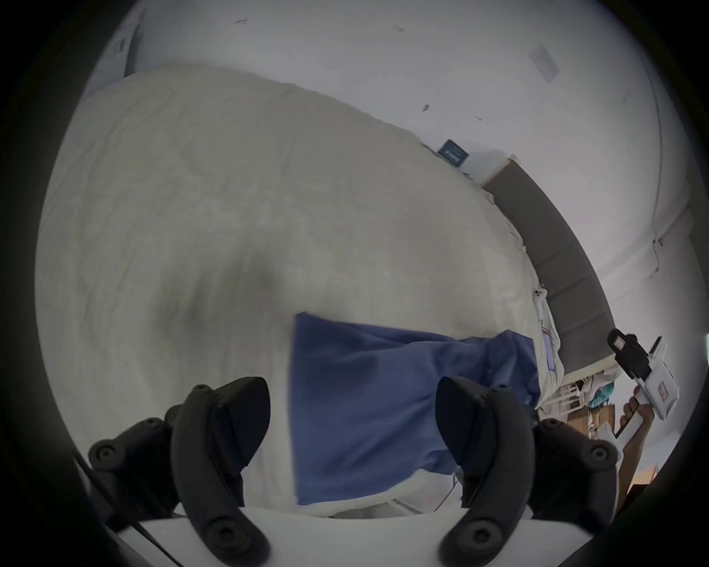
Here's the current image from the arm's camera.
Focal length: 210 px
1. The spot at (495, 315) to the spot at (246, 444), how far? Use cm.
48.7 cm
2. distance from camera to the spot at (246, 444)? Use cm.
6.4 cm
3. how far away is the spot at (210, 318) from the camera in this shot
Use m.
0.143 m
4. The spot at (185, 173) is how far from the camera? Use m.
0.179 m
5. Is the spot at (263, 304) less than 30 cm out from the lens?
yes
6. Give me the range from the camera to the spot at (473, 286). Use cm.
38.6 cm
